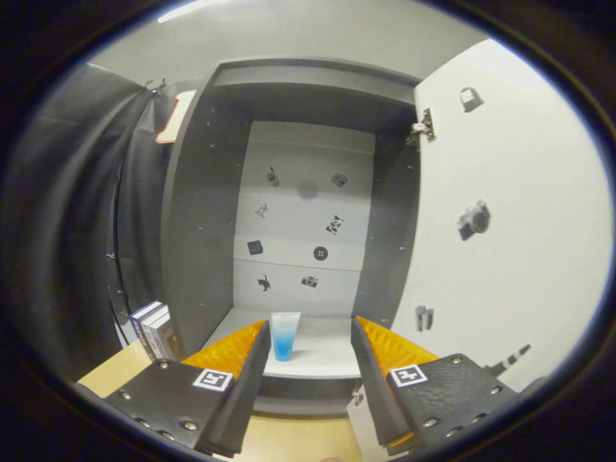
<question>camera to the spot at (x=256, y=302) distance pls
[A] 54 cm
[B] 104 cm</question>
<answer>[A] 54 cm</answer>
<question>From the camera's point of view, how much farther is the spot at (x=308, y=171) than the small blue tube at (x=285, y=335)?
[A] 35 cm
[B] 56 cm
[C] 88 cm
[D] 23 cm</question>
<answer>[D] 23 cm</answer>
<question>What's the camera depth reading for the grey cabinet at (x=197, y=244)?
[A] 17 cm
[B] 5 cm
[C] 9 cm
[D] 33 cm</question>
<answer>[D] 33 cm</answer>
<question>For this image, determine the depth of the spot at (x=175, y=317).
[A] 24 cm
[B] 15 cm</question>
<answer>[A] 24 cm</answer>
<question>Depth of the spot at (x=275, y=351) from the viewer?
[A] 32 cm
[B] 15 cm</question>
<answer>[A] 32 cm</answer>
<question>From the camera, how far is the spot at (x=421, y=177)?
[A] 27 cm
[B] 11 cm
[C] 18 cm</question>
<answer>[A] 27 cm</answer>
